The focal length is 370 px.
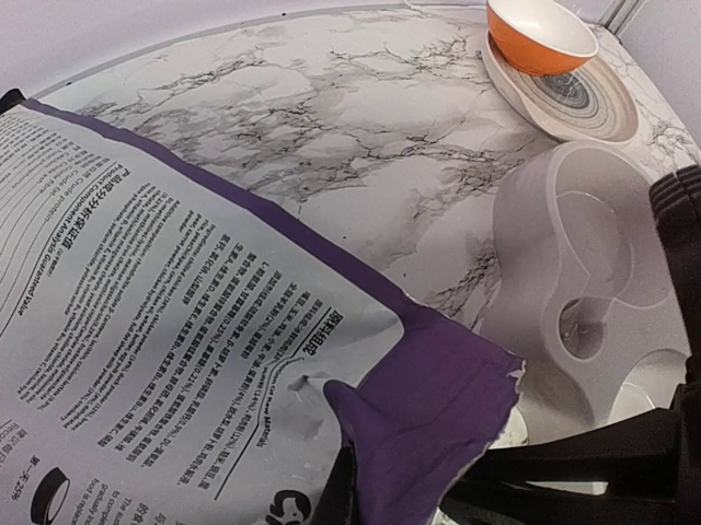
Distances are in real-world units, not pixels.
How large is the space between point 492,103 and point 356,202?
0.17 metres

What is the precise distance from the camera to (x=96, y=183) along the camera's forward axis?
0.375ft

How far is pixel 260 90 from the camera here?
0.909ft

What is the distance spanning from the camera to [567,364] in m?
0.17

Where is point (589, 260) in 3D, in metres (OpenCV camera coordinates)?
(0.176, -0.007, 0.243)

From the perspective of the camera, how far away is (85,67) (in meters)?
0.28

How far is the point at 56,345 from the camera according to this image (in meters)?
0.10

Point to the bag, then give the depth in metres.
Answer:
[164, 328], 0.114 metres

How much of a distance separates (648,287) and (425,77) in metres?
0.26

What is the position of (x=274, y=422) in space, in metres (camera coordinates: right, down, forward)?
(-0.026, 0.047, 0.106)

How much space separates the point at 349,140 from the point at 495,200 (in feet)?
0.38

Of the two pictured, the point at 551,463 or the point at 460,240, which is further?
the point at 460,240

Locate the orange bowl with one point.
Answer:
[537, 33]

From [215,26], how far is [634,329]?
456 millimetres

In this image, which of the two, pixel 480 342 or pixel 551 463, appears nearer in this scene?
pixel 551 463

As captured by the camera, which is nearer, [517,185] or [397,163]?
[517,185]

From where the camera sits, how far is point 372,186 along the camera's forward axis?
253mm

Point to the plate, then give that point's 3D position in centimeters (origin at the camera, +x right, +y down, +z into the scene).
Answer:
(581, 104), at (22.7, -16.9, 30.3)

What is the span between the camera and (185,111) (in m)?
0.26

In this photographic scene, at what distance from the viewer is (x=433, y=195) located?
10.05 inches
